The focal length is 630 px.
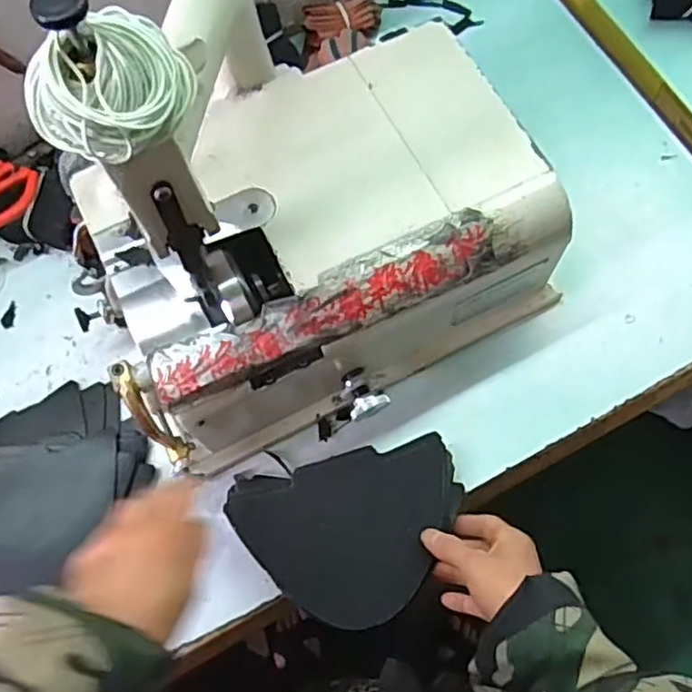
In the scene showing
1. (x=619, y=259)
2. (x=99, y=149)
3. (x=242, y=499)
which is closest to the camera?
(x=99, y=149)

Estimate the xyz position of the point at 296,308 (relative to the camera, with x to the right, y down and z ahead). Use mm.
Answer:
(-36, -27, 464)

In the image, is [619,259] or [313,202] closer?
[313,202]

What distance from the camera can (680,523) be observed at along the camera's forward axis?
130.4cm

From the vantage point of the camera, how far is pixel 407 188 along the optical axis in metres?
0.493

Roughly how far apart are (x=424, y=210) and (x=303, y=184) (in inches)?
3.79

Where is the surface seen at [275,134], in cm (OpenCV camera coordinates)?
(-5.6, -16.9, 51.2)

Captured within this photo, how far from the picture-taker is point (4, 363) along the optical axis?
61.1 cm

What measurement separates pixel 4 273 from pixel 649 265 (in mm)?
645

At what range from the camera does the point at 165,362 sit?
1.494 feet

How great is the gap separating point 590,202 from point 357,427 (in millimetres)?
335

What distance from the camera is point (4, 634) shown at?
334mm

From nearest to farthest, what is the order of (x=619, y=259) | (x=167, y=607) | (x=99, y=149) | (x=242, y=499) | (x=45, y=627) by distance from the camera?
(x=99, y=149) → (x=45, y=627) → (x=167, y=607) → (x=242, y=499) → (x=619, y=259)

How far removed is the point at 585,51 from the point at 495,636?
60.6 centimetres

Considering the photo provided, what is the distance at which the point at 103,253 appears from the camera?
486mm

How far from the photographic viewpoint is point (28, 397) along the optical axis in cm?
60.2

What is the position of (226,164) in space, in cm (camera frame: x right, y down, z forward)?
(-9.4, -14.2, 50.2)

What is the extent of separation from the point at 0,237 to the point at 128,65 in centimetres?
44.9

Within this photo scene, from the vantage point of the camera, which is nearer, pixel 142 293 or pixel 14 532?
pixel 142 293

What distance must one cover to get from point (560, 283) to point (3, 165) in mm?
568

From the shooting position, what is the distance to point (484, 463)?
56.0 cm

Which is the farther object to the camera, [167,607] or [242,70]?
[242,70]

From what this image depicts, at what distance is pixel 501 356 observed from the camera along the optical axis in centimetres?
59.8
